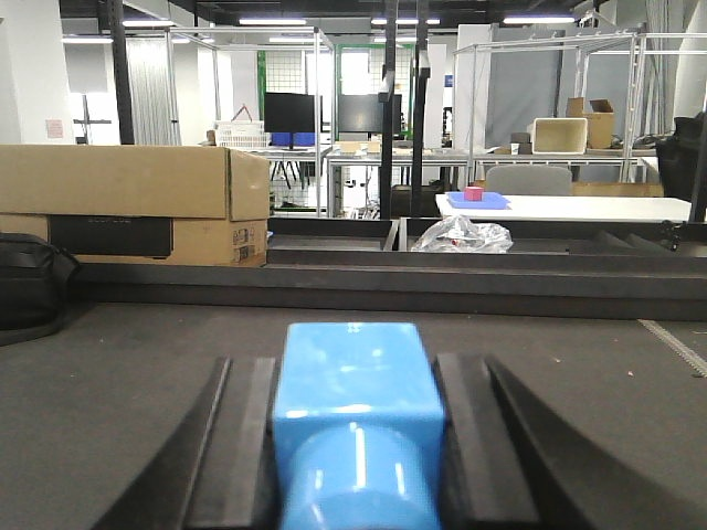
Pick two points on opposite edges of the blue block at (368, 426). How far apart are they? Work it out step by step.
Physical span ≈ 2.7 cm
Endpoints: (273, 426), (443, 426)
Span in pixels = 443 − 273 = 170 px
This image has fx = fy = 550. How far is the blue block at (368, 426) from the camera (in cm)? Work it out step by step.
Distance = focal length × physical span / span in pixels = 550 × 2.7 / 170 = 8.7 cm
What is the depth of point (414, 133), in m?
1.860
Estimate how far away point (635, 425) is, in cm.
63.3
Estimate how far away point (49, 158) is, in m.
0.994
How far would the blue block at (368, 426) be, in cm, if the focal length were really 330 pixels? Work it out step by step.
Distance = focal length × physical span / span in pixels = 330 × 2.7 / 170 = 5.2 cm
